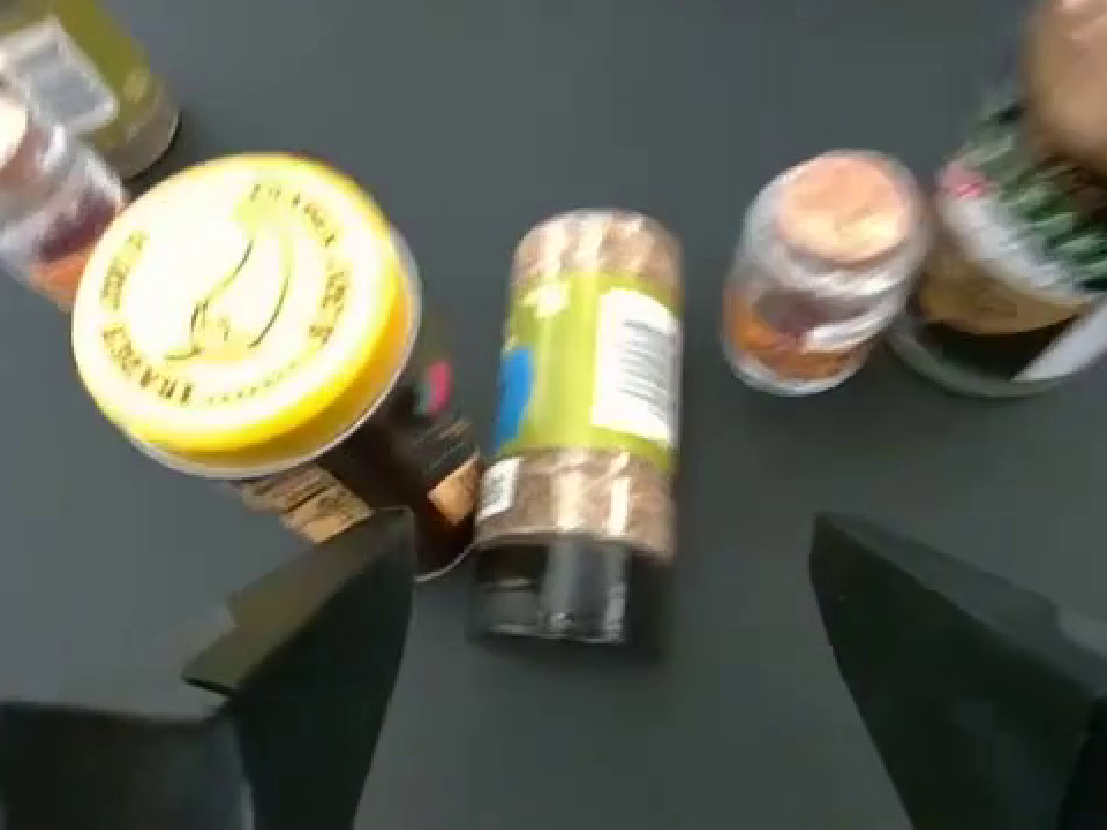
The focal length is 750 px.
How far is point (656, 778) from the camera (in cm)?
18.1
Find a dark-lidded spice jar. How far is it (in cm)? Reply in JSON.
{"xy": [575, 450], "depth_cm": 16.7}
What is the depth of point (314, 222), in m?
0.12
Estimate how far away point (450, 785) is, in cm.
18.4
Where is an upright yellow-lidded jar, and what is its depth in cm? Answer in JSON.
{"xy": [245, 305], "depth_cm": 11.1}
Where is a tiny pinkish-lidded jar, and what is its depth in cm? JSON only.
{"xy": [829, 282], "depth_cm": 16.9}
